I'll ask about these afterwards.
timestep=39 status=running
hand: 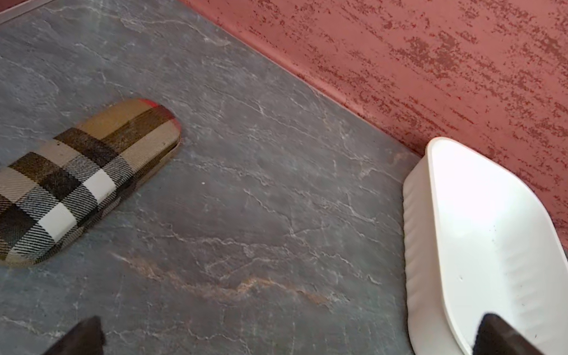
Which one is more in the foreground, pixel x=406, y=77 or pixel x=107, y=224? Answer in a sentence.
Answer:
Pixel x=107, y=224 is the nearer one.
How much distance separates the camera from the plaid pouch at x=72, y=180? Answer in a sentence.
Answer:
The camera is 253 mm from the plaid pouch at x=72, y=180.
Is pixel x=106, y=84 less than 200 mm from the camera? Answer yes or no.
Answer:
No
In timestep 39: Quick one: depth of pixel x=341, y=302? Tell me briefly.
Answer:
Maybe 339 mm.
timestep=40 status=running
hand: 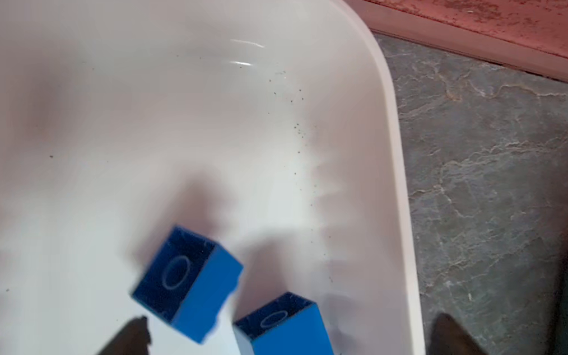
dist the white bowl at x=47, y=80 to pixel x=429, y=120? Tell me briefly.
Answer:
Approximately 218 mm.
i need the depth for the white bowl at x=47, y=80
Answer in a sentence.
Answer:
The depth is 165 mm.
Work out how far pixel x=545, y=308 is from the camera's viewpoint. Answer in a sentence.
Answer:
Pixel x=545, y=308 sits about 263 mm away.
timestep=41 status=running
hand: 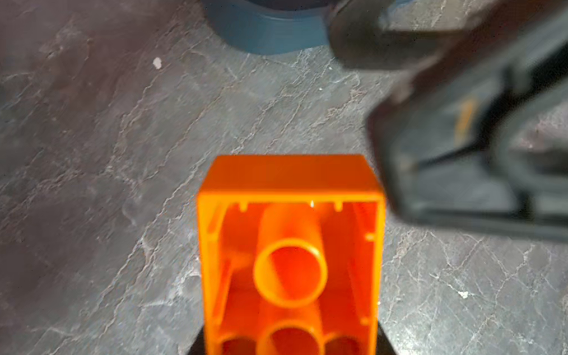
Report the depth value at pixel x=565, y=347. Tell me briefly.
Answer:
273 mm, roughly.
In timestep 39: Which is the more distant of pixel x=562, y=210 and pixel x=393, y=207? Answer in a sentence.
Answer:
The more distant is pixel x=562, y=210.
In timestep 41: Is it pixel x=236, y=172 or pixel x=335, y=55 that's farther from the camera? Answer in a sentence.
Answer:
Pixel x=335, y=55 is farther.
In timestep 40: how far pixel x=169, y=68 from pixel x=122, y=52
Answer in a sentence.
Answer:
I get 23 mm.
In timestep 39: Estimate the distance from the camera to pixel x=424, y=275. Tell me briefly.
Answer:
Maybe 341 mm.
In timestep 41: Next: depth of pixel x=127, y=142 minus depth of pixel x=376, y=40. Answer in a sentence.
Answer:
It's 121 mm deeper.
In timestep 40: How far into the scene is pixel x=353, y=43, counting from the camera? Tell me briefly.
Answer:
Around 159 mm.
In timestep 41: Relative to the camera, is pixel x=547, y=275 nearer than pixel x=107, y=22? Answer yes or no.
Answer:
No
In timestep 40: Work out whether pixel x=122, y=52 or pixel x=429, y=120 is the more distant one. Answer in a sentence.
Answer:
It would be pixel x=429, y=120.
